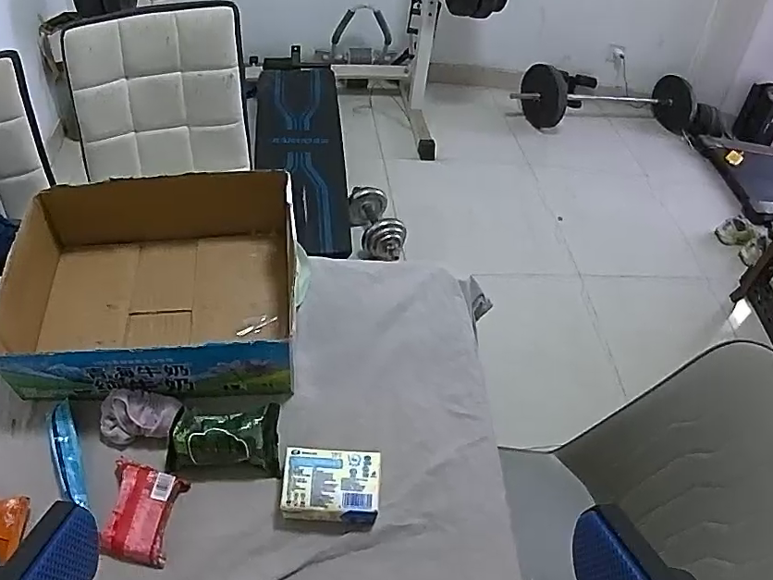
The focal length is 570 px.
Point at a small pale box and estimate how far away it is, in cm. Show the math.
Position in the image: (331, 487)
Opposite edges: (281, 481), (380, 489)
Size in the image = √((380 - 281)² + (489 - 481)²) = 99 px
True size ≈ 7.1 cm
Depth = focal length · true size / size in the image = 570 · 7.1 / 99 = 40.9 cm
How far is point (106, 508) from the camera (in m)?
0.401
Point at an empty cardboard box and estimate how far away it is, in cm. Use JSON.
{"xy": [153, 279], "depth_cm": 56.1}
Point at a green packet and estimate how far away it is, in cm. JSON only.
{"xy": [224, 438], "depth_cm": 41.4}
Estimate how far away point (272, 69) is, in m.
1.989
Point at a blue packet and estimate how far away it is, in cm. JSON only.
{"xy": [68, 452], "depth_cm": 41.9}
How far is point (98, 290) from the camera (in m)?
0.548
